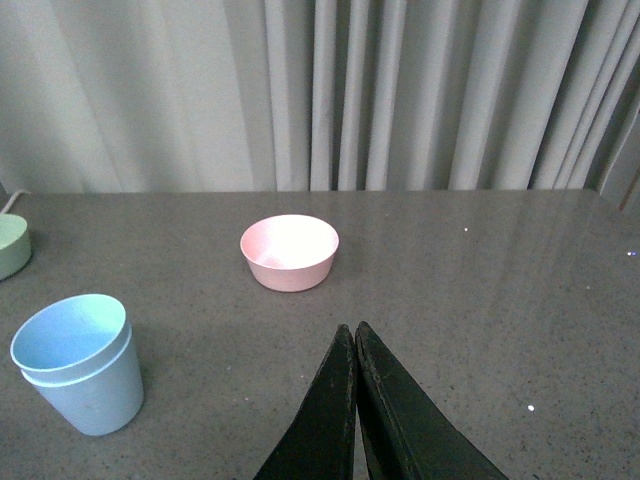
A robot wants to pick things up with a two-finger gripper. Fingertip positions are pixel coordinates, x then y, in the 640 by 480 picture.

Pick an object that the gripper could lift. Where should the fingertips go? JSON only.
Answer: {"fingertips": [[224, 268], [275, 260]]}

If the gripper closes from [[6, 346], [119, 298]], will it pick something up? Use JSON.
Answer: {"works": false, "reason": "slips"}

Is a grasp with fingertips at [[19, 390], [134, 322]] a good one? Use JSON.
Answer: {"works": true}

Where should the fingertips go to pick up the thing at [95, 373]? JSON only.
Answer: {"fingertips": [[16, 385], [139, 327]]}

